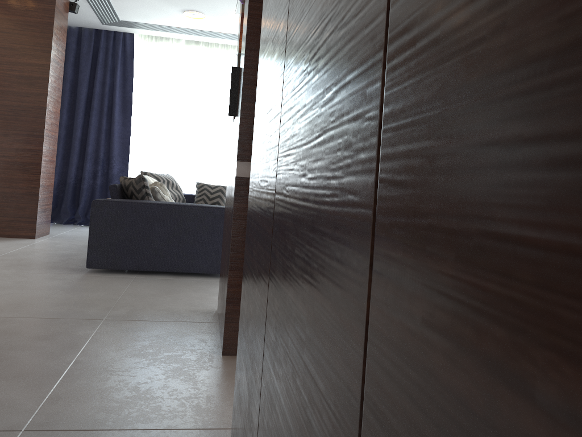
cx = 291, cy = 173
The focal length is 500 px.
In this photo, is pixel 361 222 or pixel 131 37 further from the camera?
pixel 131 37

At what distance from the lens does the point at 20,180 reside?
4.85m

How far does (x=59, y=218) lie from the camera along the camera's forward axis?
6.43 m

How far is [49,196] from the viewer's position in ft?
17.1

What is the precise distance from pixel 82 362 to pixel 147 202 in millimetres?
1771

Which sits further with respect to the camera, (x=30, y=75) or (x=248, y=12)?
(x=30, y=75)

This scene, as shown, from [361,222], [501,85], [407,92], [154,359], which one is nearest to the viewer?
[501,85]

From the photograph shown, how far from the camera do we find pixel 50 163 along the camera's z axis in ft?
16.9

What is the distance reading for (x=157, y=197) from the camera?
3.82 meters

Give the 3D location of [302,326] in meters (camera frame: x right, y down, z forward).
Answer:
(0.01, 0.17, 0.55)

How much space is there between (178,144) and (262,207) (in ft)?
19.6

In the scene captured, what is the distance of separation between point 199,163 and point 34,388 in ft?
17.7

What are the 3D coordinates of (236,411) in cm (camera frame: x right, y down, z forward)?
(-13, 57, 121)

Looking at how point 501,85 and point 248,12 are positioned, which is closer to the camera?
point 501,85

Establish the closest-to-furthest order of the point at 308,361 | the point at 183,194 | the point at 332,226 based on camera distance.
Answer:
1. the point at 332,226
2. the point at 308,361
3. the point at 183,194

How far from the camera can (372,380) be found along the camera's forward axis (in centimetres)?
33

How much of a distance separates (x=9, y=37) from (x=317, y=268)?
5.35 metres

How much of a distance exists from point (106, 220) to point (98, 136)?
3.47 metres

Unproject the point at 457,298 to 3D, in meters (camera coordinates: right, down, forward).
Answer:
(0.08, 0.06, 0.23)

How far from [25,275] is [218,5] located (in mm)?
3375

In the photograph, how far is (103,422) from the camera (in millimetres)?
1362

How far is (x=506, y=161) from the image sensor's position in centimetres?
20

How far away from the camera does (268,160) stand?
965 millimetres
